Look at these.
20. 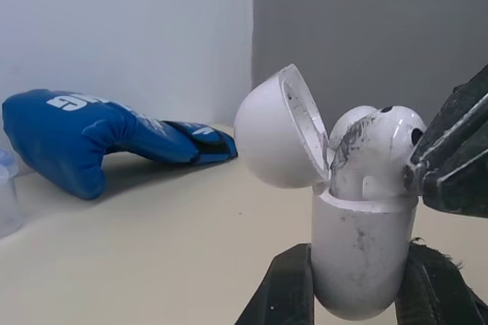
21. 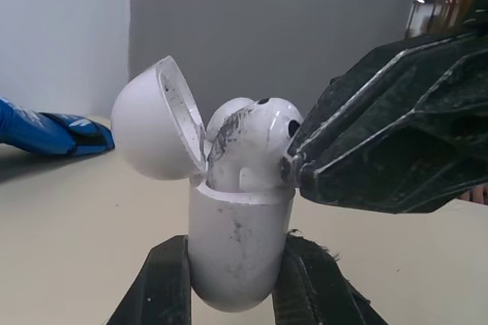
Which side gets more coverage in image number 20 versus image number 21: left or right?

Left.

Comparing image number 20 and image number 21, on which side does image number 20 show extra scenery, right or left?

Left.

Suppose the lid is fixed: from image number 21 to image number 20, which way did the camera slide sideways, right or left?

Left.

